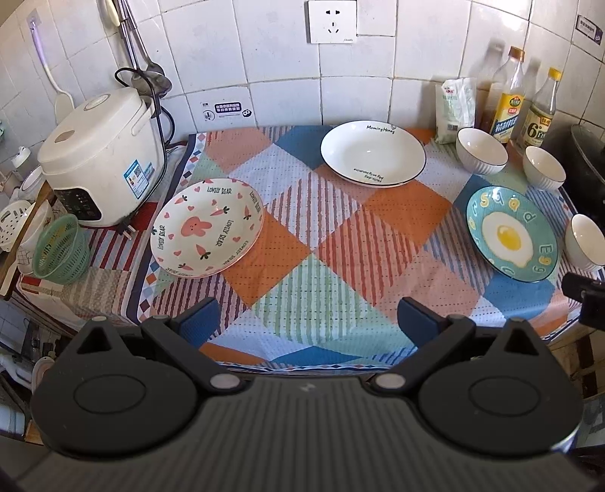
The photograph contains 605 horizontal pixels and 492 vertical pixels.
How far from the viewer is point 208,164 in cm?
57.0

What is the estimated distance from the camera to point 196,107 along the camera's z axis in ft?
1.89

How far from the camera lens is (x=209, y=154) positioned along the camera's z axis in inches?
23.18

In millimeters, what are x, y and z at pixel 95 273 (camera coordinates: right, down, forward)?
(-406, 77, 431)

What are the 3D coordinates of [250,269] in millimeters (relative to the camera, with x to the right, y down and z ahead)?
(-82, 54, 417)

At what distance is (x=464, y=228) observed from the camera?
427 mm

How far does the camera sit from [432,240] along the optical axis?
1.378 ft

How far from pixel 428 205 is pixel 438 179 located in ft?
0.26

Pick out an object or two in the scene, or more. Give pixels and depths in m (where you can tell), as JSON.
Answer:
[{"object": "teal fried-egg plate", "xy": [511, 233], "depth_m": 0.403}, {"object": "pink rabbit plate", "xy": [207, 226], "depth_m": 0.464}, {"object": "green basket", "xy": [62, 250]}, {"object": "white dark-rimmed plate", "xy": [372, 153], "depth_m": 0.543}, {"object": "patchwork cloth", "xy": [303, 242], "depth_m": 0.437}, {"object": "white rice cooker", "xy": [100, 155], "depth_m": 0.371}]

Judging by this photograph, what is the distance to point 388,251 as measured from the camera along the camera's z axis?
41.5cm

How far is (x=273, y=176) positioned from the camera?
20.91 inches

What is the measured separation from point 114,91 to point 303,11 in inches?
16.49

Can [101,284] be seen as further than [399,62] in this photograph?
No

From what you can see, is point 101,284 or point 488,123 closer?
point 101,284

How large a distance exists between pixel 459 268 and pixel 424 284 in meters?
0.07

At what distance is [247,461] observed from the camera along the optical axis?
3.7 centimetres

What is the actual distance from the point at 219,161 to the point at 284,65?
0.24 m

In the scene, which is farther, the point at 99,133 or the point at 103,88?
the point at 103,88
